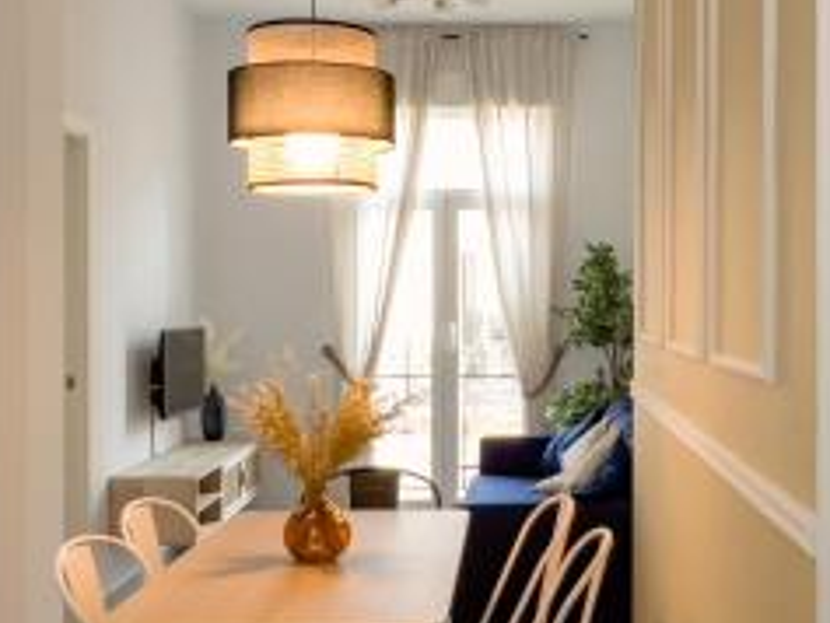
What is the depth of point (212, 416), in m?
7.480
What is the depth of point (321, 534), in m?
3.335
